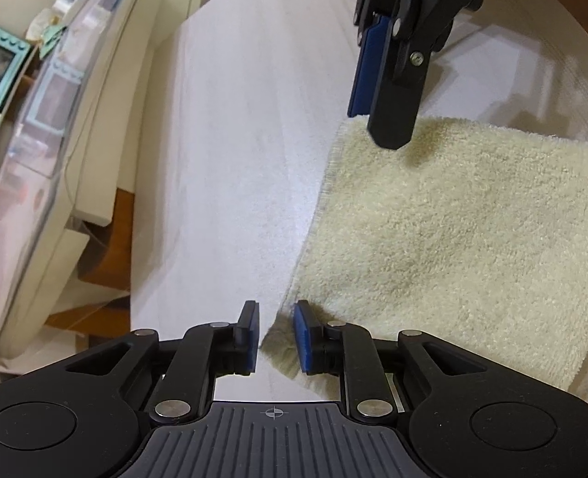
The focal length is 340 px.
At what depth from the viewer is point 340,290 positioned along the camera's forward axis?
16.0cm

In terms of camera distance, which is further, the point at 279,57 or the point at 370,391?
the point at 279,57

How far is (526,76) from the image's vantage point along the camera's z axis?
0.436 feet

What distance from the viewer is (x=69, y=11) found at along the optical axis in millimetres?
654

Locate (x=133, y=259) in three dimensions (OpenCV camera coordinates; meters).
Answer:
(-0.145, 0.019, 0.287)

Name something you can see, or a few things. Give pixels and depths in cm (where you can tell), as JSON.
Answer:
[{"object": "cream terry towel", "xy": [470, 241], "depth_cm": 12.9}, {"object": "white table", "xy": [235, 144], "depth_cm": 24.2}, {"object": "clear cover", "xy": [58, 139]}]

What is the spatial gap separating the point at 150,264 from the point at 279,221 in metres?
0.132

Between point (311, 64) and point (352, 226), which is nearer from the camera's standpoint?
point (352, 226)

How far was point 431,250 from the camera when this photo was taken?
138mm

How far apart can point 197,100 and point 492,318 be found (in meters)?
0.286

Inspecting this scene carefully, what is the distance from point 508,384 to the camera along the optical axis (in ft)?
0.195

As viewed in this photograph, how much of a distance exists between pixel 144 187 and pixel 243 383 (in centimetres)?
21.1

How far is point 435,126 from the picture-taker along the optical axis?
14.6 centimetres

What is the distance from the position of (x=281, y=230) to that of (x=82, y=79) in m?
0.272

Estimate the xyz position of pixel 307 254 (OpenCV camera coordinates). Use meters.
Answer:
(0.007, 0.008, 0.177)

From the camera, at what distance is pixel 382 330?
0.144 m

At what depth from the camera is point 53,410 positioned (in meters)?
0.048

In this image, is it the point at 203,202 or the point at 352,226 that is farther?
the point at 203,202
